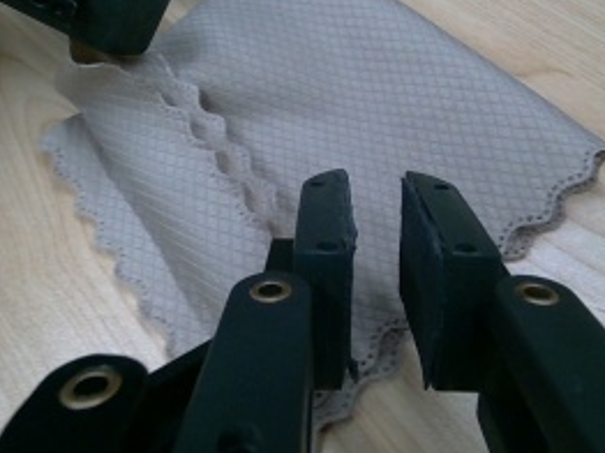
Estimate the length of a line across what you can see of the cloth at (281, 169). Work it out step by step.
Physical size ≈ 11.5 cm
Edge pixels: (137, 301), (435, 29)
Size in the image = √((435 - 137)² + (301 - 29)²) = 403 px
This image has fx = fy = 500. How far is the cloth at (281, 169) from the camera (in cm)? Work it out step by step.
Depth = focal length × physical size / size in the image = 500 × 11.5 / 403 = 14.3 cm
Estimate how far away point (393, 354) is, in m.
0.11
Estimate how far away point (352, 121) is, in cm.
15.3
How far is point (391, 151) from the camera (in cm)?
14.5
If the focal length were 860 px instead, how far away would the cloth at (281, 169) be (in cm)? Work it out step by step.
Depth = focal length × physical size / size in the image = 860 × 11.5 / 403 = 24.5 cm
